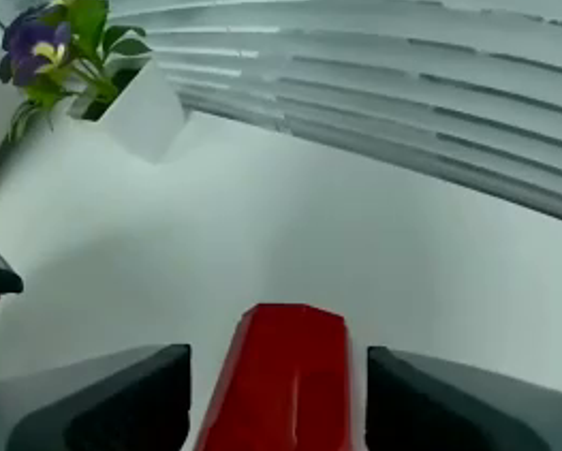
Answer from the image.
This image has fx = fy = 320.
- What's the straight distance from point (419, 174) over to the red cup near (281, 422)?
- Approximately 15.5 centimetres.
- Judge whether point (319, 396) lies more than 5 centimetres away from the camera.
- Yes.
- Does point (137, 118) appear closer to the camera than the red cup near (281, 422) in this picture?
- No.
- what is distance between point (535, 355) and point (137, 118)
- Approximately 28.6 centimetres.
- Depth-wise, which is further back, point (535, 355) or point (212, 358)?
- Point (212, 358).
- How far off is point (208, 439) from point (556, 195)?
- Approximately 20.5 centimetres.
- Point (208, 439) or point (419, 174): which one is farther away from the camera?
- Point (419, 174).
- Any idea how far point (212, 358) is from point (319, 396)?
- Approximately 8.8 centimetres.
